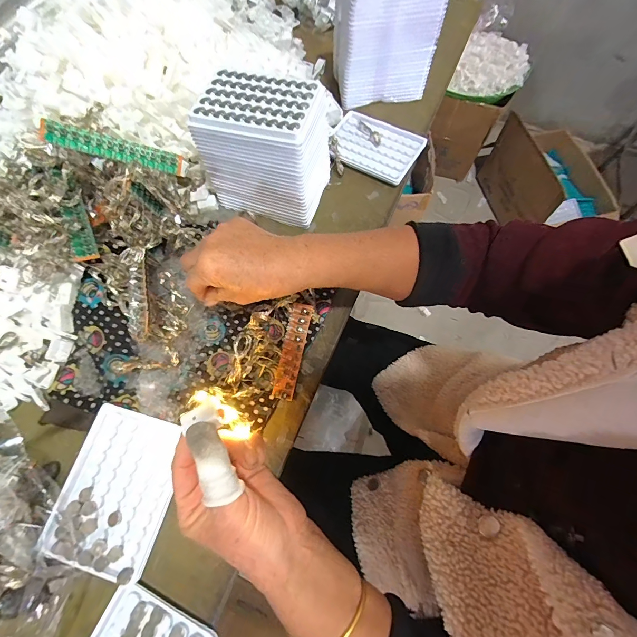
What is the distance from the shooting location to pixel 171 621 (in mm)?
278

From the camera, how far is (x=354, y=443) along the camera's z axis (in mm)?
997

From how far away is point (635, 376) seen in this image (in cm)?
17.9

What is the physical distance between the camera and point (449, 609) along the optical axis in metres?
0.23

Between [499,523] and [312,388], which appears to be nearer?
[499,523]

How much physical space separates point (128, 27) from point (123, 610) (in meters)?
0.65

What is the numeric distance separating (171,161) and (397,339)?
43.6 cm

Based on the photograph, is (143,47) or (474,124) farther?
(474,124)

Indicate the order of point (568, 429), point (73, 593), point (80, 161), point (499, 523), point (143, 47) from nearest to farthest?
point (568, 429)
point (499, 523)
point (73, 593)
point (80, 161)
point (143, 47)

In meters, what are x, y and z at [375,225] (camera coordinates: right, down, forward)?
(0.076, -0.123, 0.450)

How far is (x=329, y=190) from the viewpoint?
466 millimetres

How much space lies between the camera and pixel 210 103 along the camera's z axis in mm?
359

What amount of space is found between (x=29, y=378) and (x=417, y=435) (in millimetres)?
440

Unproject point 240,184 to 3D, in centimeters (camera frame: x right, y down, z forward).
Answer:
(-9.6, -16.5, 41.6)

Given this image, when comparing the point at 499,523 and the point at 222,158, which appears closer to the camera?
the point at 499,523

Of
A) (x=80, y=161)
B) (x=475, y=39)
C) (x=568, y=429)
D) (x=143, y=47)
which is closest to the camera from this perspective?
(x=568, y=429)

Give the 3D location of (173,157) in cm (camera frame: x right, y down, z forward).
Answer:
(-15.9, -17.6, 37.0)

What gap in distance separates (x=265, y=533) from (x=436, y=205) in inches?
52.16

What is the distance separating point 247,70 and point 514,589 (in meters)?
0.60

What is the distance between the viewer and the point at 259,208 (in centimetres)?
44.3

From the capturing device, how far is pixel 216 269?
0.948 ft

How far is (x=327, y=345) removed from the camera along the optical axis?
38.0 cm

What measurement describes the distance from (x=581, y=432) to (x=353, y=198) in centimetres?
36.9
